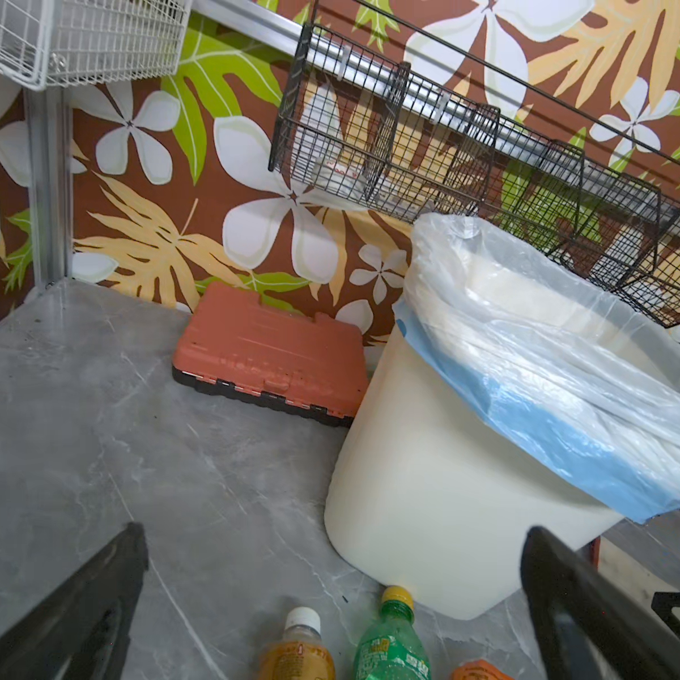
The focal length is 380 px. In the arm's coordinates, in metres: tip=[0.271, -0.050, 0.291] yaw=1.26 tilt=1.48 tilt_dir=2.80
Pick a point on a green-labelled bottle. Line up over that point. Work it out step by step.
Green-labelled bottle: at (392, 657)
Going straight down, the gripper lands: below the image
Gap right in the image ≈ 0.140 m
Gap up in the image ≈ 0.073 m
Image right, in the arm's axes = (cos(yaw), sin(yaw)) = (cos(1.26), sin(1.26)) = (0.306, 0.952)
Image up, in the arm's axes = (-sin(yaw), cos(yaw)) = (-0.952, 0.306)
Move = gap right · image right + gap up · image up = 0.140 · (0.306, 0.952) + 0.073 · (-0.952, 0.306) = (-0.027, 0.156) m
Target = tip + move = (0.271, -0.050) + (-0.027, 0.156) = (0.244, 0.106) m
Length of the move = √((-0.027)² + 0.156²) = 0.158 m
Lined up before moving (within 0.02 m)? 0.158 ≥ 0.02, so no
